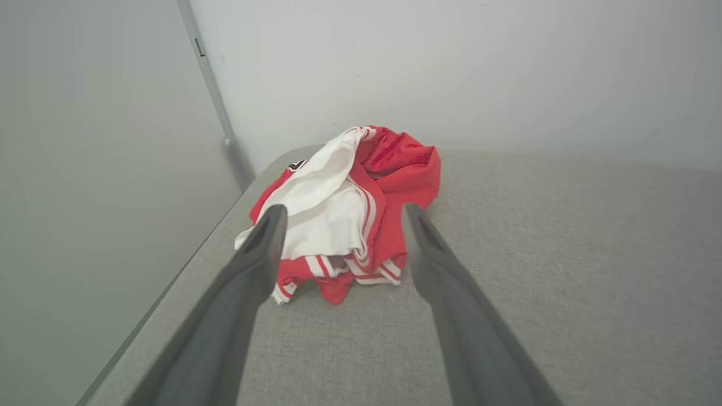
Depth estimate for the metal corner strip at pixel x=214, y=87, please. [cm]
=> Estimated at 65.2cm.
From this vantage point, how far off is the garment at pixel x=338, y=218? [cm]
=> 23.2cm from the camera.
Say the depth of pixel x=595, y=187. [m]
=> 0.340m from the camera.
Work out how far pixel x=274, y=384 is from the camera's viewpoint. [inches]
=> 7.9in or so.
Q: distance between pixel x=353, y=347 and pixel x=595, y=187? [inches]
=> 13.0in or so.
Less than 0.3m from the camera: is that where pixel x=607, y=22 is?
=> No
